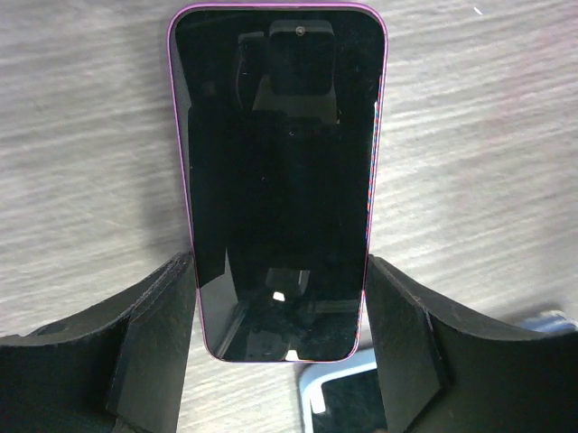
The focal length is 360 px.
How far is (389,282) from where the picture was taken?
11.0cm

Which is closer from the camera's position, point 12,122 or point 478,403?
point 478,403

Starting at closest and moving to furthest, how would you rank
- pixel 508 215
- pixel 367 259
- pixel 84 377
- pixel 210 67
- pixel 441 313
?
pixel 84 377 → pixel 441 313 → pixel 210 67 → pixel 367 259 → pixel 508 215

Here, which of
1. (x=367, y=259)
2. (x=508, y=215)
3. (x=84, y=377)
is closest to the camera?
(x=84, y=377)

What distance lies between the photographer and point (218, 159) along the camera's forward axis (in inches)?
4.99

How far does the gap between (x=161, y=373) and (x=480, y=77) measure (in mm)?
163

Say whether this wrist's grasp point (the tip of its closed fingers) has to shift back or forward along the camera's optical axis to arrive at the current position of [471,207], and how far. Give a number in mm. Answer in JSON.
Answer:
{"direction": "forward", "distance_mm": 26}

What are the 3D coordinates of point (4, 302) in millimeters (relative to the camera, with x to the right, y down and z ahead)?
(-116, 34, 143)

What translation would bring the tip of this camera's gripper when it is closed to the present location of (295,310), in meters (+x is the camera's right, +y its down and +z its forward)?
(0.006, 0.022, 0.003)

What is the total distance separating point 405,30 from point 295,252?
95 millimetres

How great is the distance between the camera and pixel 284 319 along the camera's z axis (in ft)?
0.507

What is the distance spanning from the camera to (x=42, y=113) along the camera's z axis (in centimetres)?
11.9

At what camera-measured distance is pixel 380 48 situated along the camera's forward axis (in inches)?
4.55

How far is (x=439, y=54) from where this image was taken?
0.140m

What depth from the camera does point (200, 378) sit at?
182mm

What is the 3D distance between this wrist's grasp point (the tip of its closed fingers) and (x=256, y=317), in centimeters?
2.8

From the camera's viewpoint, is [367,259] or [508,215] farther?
[508,215]

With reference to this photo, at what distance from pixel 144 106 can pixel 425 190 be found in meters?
0.125

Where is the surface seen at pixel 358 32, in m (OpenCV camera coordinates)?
(0.022, -0.060, 0.113)

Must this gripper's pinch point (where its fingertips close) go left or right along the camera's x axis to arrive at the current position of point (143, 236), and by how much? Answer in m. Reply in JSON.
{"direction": "left", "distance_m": 0.057}

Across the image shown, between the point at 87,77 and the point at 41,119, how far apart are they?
0.071 feet

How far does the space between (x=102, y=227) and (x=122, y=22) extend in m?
0.075

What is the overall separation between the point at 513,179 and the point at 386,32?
107 mm

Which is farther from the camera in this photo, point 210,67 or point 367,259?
point 367,259

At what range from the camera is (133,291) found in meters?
0.099

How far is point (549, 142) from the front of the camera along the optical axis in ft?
0.556

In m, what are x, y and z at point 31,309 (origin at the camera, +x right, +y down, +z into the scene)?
(-0.108, 0.038, 0.146)
